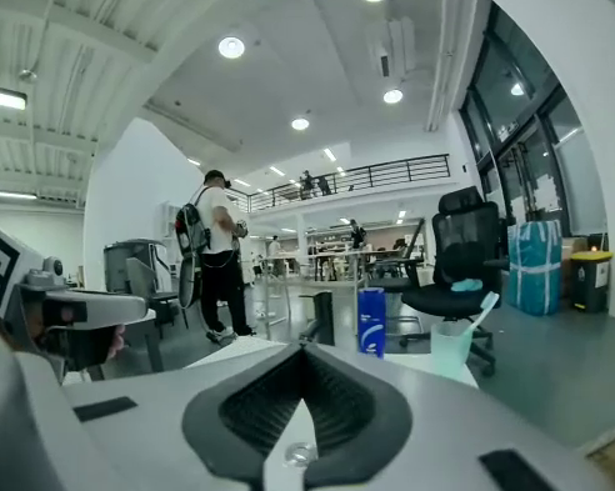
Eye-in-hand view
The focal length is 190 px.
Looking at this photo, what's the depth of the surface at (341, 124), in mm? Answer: 5700 millimeters from the camera.
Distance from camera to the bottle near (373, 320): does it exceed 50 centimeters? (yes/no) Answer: No.
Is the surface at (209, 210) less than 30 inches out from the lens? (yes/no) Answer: No.
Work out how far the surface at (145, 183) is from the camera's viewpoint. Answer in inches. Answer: 101.9 inches.
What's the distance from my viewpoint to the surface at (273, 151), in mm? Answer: It's about 7021 millimeters away.
